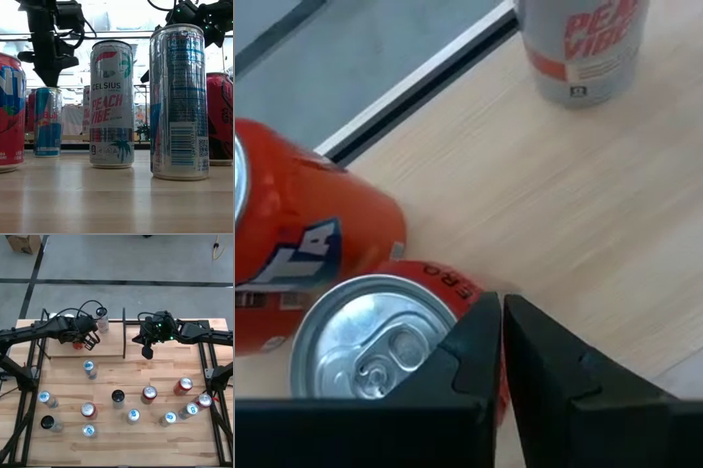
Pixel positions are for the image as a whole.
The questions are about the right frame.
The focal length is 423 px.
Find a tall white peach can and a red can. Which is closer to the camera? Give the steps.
Tall white peach can: pixel (582, 46), depth ≈ 17.1 cm
Red can: pixel (387, 341), depth ≈ 13.8 cm
Comparison: 13.8 < 17.1
Closer to the camera: red can
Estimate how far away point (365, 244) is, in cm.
19.6
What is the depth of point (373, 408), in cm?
3.4
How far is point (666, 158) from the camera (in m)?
0.21
